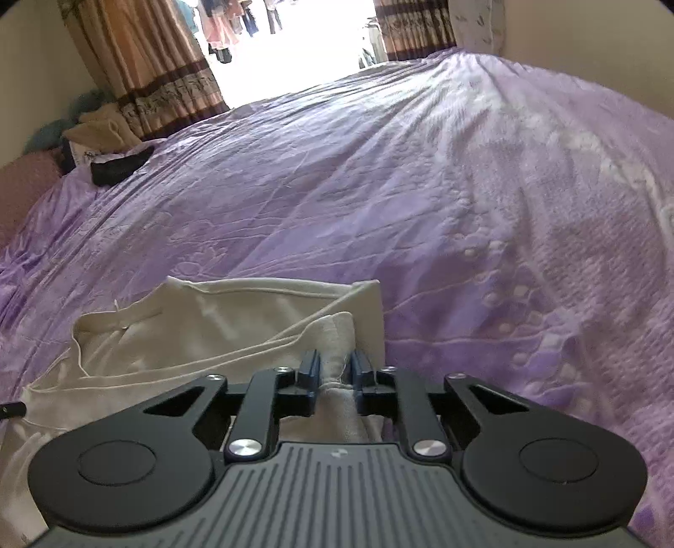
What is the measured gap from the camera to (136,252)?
0.417 metres

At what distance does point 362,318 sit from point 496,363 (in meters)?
0.078

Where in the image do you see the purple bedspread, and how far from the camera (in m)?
(421,189), 0.300 m

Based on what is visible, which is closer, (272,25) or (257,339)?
(257,339)

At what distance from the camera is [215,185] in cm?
49.4

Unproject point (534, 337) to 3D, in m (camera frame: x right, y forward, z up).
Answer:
(0.110, 0.152, -0.030)

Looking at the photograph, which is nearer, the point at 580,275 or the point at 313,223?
the point at 580,275

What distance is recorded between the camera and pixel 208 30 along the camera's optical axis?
1.665 m

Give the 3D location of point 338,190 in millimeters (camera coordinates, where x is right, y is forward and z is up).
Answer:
(-2, 351, 107)

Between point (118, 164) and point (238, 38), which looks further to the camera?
point (238, 38)

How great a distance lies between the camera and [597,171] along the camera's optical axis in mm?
234

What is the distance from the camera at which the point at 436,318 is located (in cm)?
18.1

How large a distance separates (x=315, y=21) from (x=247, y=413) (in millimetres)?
2793

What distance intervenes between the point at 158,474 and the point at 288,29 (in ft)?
9.516

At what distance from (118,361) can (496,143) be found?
0.470 meters

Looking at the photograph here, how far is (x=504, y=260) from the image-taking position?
0.197 metres

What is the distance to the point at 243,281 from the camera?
21.7 centimetres

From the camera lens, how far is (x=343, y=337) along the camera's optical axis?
0.153 m
